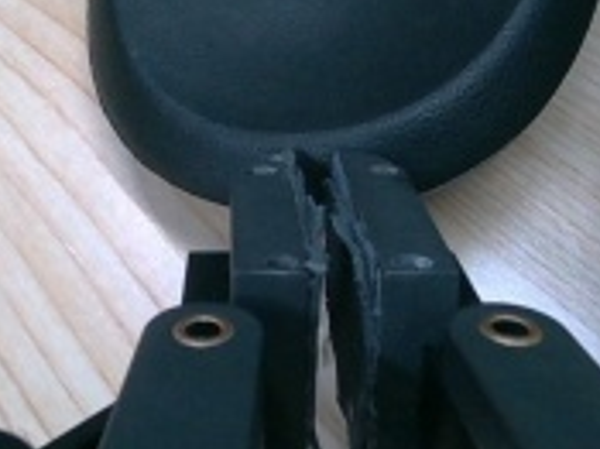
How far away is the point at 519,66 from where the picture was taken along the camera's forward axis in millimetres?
101

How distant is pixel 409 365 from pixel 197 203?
65mm

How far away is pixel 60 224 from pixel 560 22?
0.297ft

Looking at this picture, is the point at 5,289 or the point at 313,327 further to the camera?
the point at 5,289

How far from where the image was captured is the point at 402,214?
0.085 meters

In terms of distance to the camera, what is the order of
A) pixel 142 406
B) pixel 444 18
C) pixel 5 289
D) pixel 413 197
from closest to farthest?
1. pixel 142 406
2. pixel 413 197
3. pixel 444 18
4. pixel 5 289

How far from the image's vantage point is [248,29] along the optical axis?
0.395 feet

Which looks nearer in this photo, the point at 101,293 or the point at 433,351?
the point at 433,351

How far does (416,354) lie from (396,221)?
0.048 feet

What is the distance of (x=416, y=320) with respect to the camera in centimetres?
7.7

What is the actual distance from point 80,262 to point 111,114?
0.029 meters

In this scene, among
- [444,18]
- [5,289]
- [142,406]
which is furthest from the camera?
[5,289]

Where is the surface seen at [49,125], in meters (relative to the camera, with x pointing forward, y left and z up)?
(0.145, 0.050, 0.020)

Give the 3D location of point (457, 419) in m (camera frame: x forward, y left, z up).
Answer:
(0.072, -0.015, -0.018)

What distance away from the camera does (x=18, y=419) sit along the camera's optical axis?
0.121 metres

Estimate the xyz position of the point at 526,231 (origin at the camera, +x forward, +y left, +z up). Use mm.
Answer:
(124, -37, -1)

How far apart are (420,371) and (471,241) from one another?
50 mm

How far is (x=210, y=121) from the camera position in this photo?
107 mm

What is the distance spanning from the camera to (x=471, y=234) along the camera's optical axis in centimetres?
12.4

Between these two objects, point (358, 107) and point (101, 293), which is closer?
point (358, 107)

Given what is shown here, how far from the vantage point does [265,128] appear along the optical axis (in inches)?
4.20

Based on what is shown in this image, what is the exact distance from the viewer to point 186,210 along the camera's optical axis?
133 mm

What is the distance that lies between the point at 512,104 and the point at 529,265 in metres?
0.031
